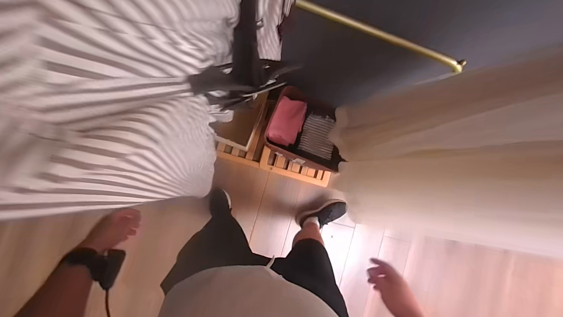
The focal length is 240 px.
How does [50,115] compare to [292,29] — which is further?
[292,29]

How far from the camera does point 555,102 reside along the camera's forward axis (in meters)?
0.272

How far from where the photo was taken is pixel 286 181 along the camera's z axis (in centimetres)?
141.2

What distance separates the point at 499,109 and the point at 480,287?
5.971 ft

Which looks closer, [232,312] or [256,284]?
[232,312]

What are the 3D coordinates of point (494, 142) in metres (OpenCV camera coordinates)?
(0.306, -0.022, 0.346)

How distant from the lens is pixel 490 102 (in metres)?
0.351

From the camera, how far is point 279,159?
1207mm

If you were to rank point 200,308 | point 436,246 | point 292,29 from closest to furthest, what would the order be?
point 200,308 < point 292,29 < point 436,246

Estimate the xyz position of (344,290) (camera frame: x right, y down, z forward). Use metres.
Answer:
(0.377, 0.785, 1.432)

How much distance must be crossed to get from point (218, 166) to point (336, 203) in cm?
67.3

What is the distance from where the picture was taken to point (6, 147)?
7.1cm

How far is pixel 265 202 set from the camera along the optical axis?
1404mm

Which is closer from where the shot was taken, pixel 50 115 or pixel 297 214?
pixel 50 115

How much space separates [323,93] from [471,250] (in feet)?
4.564

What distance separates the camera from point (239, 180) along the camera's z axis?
1377 mm

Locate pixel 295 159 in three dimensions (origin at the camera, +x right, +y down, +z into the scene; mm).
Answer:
(62, 4, 1076)

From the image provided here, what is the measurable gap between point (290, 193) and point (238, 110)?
2.019ft

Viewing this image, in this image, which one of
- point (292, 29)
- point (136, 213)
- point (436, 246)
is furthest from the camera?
point (436, 246)

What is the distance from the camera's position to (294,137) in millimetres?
1152

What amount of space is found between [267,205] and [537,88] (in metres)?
1.233

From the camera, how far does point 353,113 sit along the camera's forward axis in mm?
762

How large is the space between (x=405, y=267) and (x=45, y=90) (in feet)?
6.003
